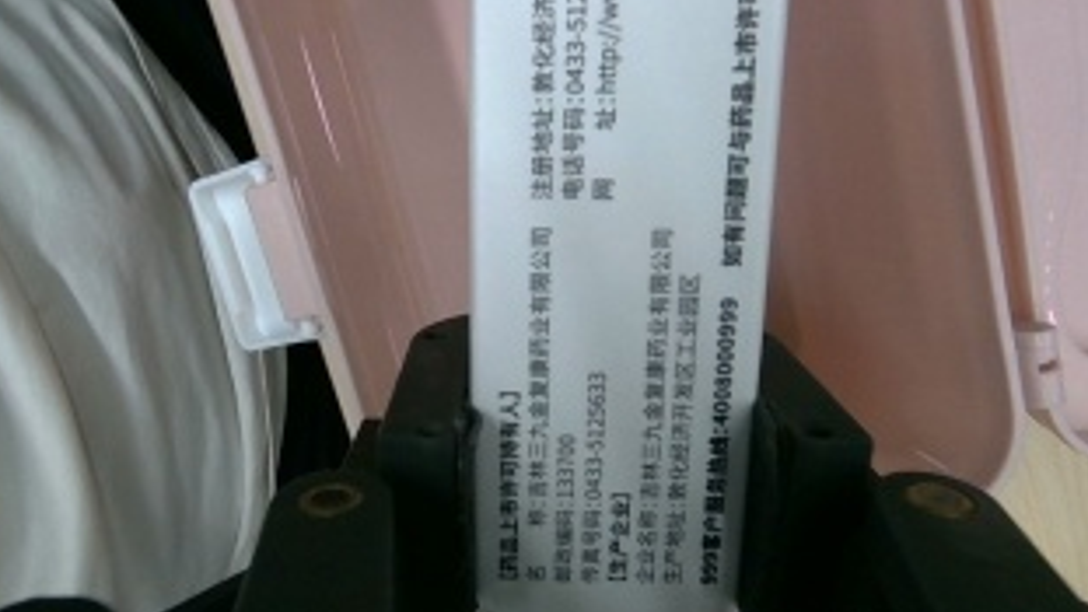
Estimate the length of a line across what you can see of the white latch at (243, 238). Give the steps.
Physical size: about 4.6 cm
Edges: (222, 172), (278, 345)
Size in the image = sqrt((278 - 222)^2 + (345 - 172)^2) = 182 px
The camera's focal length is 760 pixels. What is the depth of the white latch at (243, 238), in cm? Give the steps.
Distance from the camera = focal length * physical size / size in the image = 760 * 4.6 / 182 = 19.2 cm
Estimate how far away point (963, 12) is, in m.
0.177
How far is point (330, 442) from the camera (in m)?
0.378
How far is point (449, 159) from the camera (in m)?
0.292
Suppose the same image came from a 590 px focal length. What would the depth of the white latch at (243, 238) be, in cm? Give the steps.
Distance from the camera = focal length * physical size / size in the image = 590 * 4.6 / 182 = 14.9 cm
